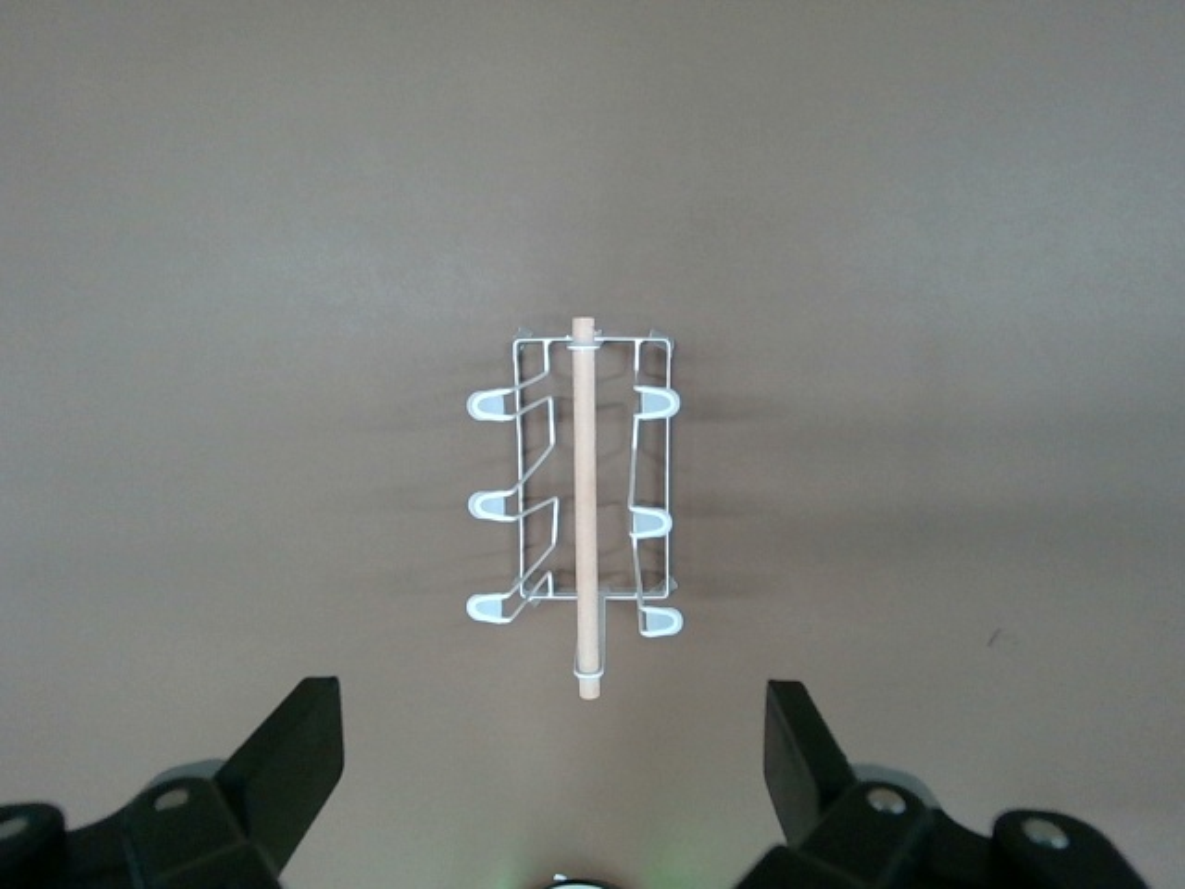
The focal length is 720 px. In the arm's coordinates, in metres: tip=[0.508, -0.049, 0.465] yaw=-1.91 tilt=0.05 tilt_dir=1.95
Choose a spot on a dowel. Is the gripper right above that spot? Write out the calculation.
Dowel: at (582, 325)
Spot straight below the gripper: (605, 460)
Offset right in the image ≈ -0.008 m
Offset up in the image ≈ 0.106 m
Image right, in the arm's axes = (cos(yaw), sin(yaw)) = (cos(-1.91), sin(-1.91)) = (-0.333, -0.943)
Image up, in the arm's axes = (-sin(yaw), cos(yaw)) = (0.943, -0.333)
Move = offset right * image right + offset up * image up = -0.008 * (-0.333, -0.943) + 0.106 * (0.943, -0.333) = (0.103, -0.028) m
New position = tip + move = (0.508, -0.049) + (0.103, -0.028) = (0.611, -0.077) m
Distance to move = sqrt(0.103^2 + (-0.028)^2) = 0.107 m
Lined up (within 0.02 m)? 0.107 >= 0.02, so no
